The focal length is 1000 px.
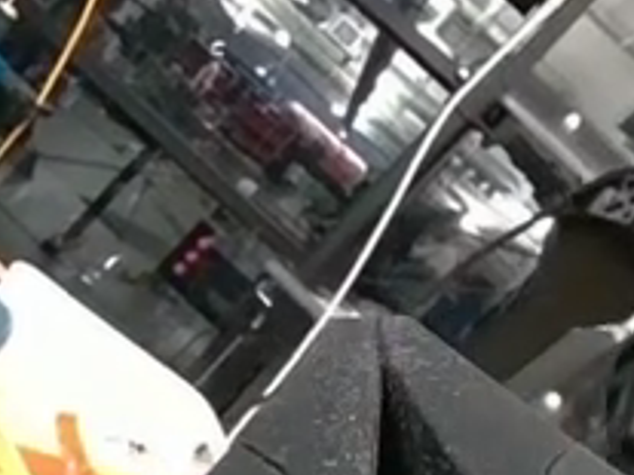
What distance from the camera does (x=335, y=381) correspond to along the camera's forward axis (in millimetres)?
88

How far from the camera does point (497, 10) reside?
348.0 centimetres

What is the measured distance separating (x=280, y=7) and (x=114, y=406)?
2.971m

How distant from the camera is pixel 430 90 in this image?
3518mm

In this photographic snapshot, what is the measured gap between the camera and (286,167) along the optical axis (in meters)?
3.515

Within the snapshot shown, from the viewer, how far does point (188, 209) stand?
11.722 feet

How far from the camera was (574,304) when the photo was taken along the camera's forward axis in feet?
2.048

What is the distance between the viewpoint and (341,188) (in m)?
3.533

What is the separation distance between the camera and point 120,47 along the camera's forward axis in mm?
3465

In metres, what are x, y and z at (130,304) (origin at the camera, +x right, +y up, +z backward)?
(-0.684, -0.241, -3.598)

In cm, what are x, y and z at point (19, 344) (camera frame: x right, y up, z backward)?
(-18.3, -6.5, -60.5)

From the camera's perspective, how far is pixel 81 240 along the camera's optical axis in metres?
3.566

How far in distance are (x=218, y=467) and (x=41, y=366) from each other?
56.0cm

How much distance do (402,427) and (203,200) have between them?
3514 mm

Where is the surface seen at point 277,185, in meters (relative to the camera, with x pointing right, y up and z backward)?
(-0.148, 0.189, -3.528)
